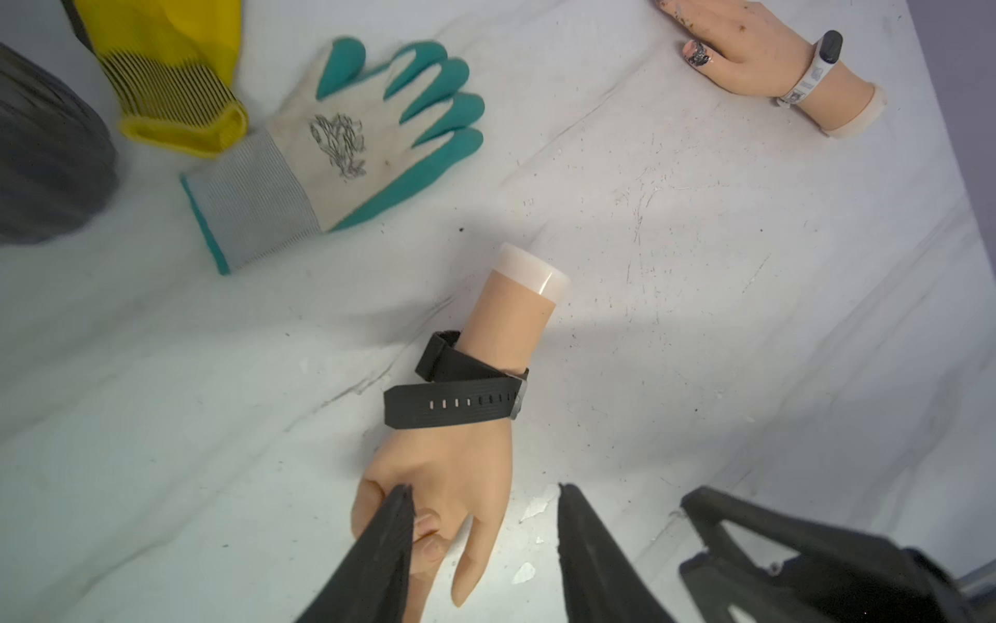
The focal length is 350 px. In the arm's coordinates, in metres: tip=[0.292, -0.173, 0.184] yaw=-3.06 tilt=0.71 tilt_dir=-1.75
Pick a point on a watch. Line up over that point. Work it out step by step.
Watch: pixel (468, 392)
Going straight down, the gripper lands at: (448, 440)
Error right in the image ≈ 0.008 m
Error up in the image ≈ 0.027 m
Image right, in the arm's axes = (cos(yaw), sin(yaw)) = (cos(-3.06), sin(-3.06)) = (-0.997, -0.082)
Image up, in the arm's axes = (-sin(yaw), cos(yaw)) = (0.082, -0.997)
Move = error right × image right + error up × image up = 0.008 × (-0.997, -0.082) + 0.027 × (0.082, -0.997) = (-0.006, -0.028) m
Target = tip + move = (0.292, -0.173) + (-0.006, -0.028) = (0.286, -0.201) m
Distance to move = √((-0.006)² + (-0.028)²) = 0.029 m
Lined up before the move (within 0.02 m)? 0.029 ≥ 0.02, so no
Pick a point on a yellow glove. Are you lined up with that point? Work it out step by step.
Yellow glove: pixel (164, 46)
Going straight down, the gripper lands at: (448, 440)
Error right in the image ≈ -0.194 m
Error up in the image ≈ 0.242 m
Image right, in the arm's axes = (cos(yaw), sin(yaw)) = (cos(-3.06), sin(-3.06)) = (-0.997, -0.082)
Image up, in the arm's axes = (-sin(yaw), cos(yaw)) = (0.082, -0.997)
Move = error right × image right + error up × image up = -0.194 × (-0.997, -0.082) + 0.242 × (0.082, -0.997) = (0.213, -0.225) m
Target = tip + move = (0.292, -0.173) + (0.213, -0.225) = (0.505, -0.398) m
Distance to move = √(0.213² + (-0.225)²) = 0.310 m
Lined up (within 0.02 m)? 0.310 ≥ 0.02, so no
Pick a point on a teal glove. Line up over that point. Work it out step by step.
Teal glove: pixel (364, 137)
Going straight down, the gripper lands at: (448, 440)
Error right in the image ≈ -0.063 m
Error up in the image ≈ 0.198 m
Image right, in the arm's axes = (cos(yaw), sin(yaw)) = (cos(-3.06), sin(-3.06)) = (-0.997, -0.082)
Image up, in the arm's axes = (-sin(yaw), cos(yaw)) = (0.082, -0.997)
Move = error right × image right + error up × image up = -0.063 × (-0.997, -0.082) + 0.198 × (0.082, -0.997) = (0.079, -0.192) m
Target = tip + move = (0.292, -0.173) + (0.079, -0.192) = (0.371, -0.365) m
Distance to move = √(0.079² + (-0.192)²) = 0.208 m
Lined up before the move (within 0.02 m)? 0.208 ≥ 0.02, so no
